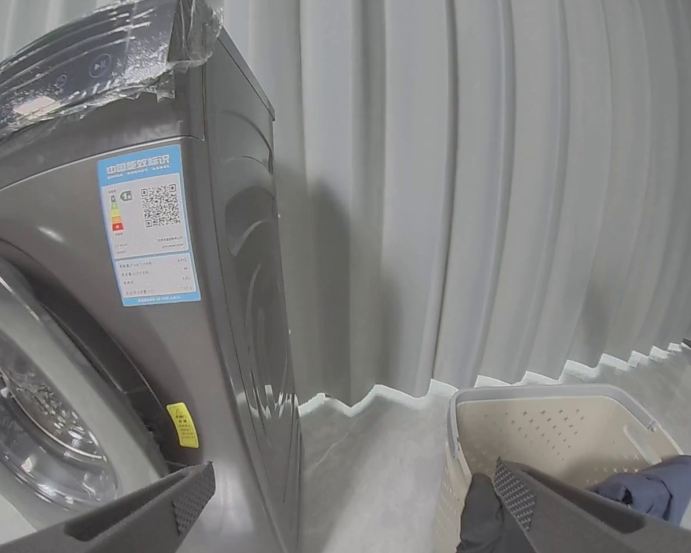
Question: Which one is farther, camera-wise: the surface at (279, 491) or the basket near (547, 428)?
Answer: The basket near (547, 428).

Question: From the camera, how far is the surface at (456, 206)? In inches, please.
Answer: 33 inches.

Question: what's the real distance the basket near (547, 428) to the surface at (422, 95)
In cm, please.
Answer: 81 centimeters.

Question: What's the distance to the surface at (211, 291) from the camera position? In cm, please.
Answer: 21 centimeters.

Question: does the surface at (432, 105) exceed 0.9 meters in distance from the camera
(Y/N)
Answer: N.

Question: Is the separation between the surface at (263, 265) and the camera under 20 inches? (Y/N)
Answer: Y.

